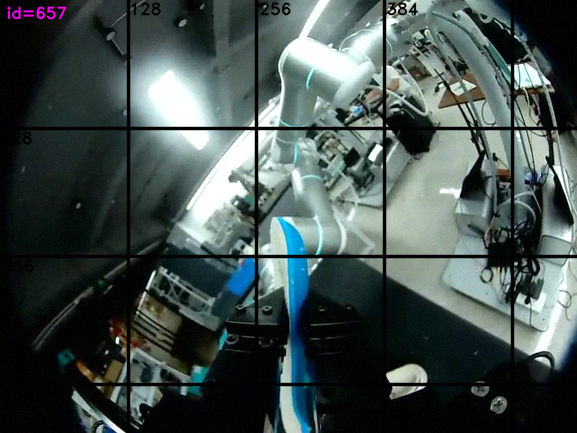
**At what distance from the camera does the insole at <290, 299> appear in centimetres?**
9 cm

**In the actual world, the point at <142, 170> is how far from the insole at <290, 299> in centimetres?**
367 cm

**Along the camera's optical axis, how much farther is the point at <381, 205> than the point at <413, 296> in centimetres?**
137 cm

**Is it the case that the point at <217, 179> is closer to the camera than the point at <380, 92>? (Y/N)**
N

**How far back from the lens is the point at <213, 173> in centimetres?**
407 cm

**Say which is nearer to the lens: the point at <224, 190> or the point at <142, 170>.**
the point at <142, 170>

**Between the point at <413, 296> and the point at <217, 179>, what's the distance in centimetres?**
450 cm

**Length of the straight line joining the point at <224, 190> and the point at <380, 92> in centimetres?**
381 cm

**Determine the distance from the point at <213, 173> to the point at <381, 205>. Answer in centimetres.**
373 cm

